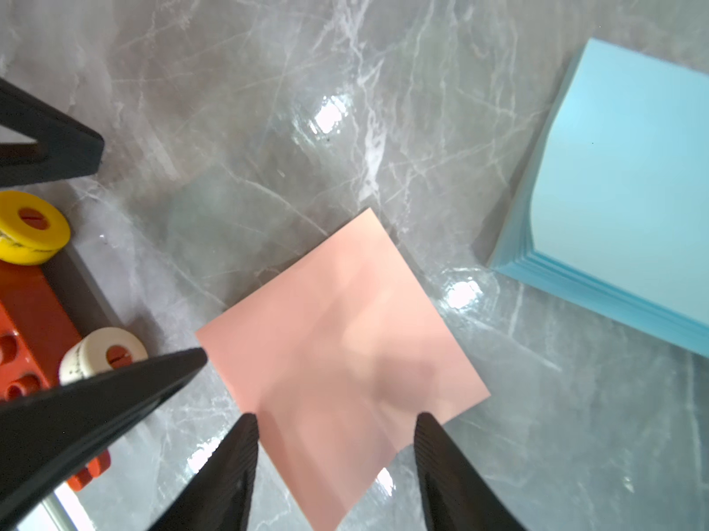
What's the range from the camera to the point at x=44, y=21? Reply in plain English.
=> Its depth is about 4.8 inches.
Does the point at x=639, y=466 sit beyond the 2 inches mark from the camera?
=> yes
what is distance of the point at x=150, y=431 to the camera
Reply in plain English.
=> Its depth is about 5.1 inches.
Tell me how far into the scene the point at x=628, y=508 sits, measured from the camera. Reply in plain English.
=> 4.5 inches or so.
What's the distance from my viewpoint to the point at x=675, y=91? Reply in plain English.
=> That's 4.0 inches.
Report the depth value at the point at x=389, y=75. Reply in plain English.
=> Estimated at 4.4 inches.
